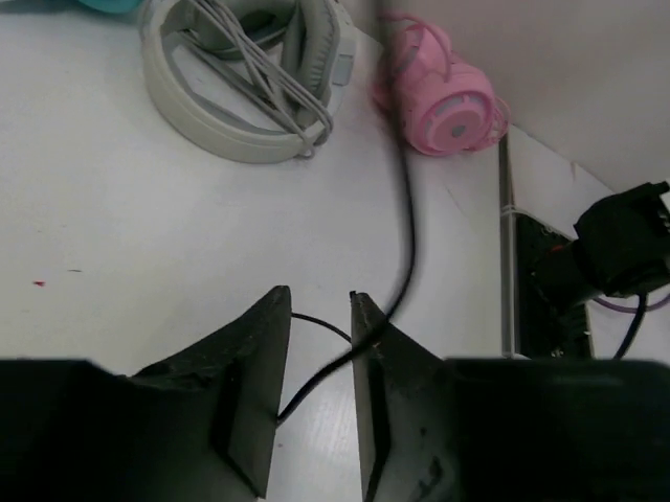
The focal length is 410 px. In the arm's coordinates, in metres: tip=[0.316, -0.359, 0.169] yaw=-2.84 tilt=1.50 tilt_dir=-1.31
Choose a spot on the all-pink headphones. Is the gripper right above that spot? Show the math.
All-pink headphones: pixel (450, 99)
Where the gripper would land: (223, 403)
Gap right in the image ≈ 0.164 m
Gap up in the image ≈ 0.301 m
Image right, in the arm's axes = (cos(yaw), sin(yaw)) = (cos(-2.84), sin(-2.84)) = (-0.955, -0.297)
Image up, in the arm's axes = (-sin(yaw), cos(yaw)) = (0.297, -0.955)
Move = gap right · image right + gap up · image up = 0.164 · (-0.955, -0.297) + 0.301 · (0.297, -0.955) = (-0.067, -0.336) m
Goal = tip + move = (0.316, -0.359) + (-0.067, -0.336) = (0.249, -0.695) m
Distance to move = √((-0.067)² + (-0.336)²) = 0.343 m
Lined up (within 0.02 m)? 0.343 ≥ 0.02, so no
